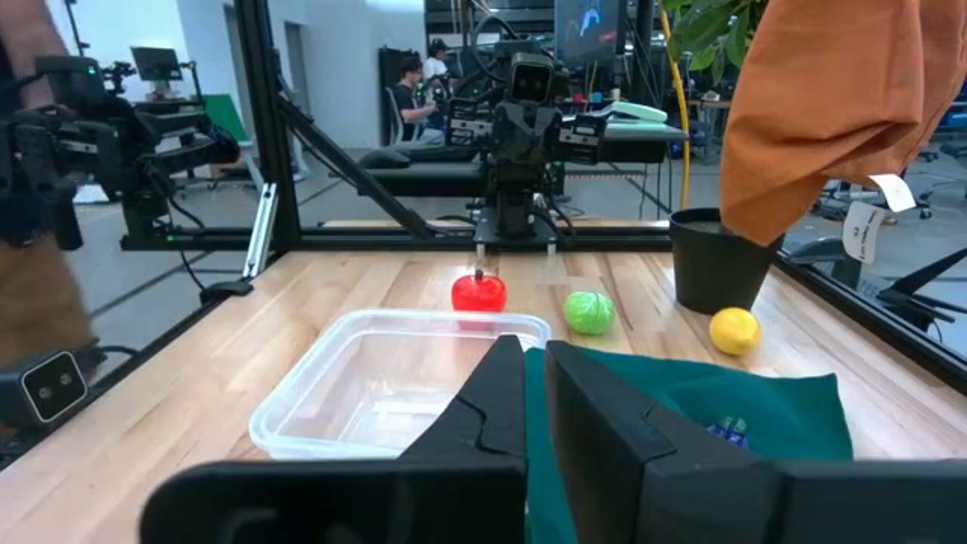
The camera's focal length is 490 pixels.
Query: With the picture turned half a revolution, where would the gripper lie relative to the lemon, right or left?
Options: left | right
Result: right
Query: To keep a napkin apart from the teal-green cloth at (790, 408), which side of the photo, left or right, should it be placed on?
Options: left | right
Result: left
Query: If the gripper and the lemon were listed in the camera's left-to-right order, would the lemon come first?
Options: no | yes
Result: no
